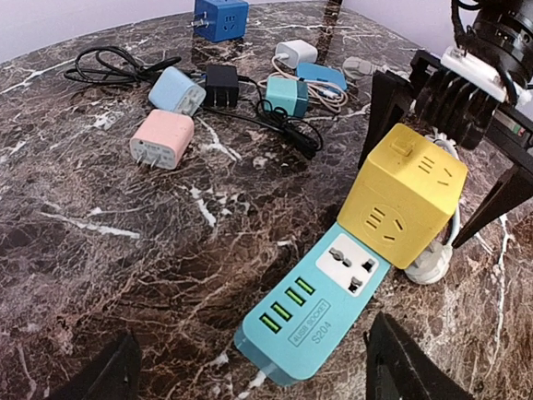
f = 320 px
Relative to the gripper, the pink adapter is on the left.
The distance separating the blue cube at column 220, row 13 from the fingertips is 42.7 cm.
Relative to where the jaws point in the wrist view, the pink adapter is 1.4 cm up.
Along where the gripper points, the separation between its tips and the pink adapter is 17.0 cm.
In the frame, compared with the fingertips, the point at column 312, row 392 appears lower.
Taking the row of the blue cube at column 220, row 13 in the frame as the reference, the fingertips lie below it.
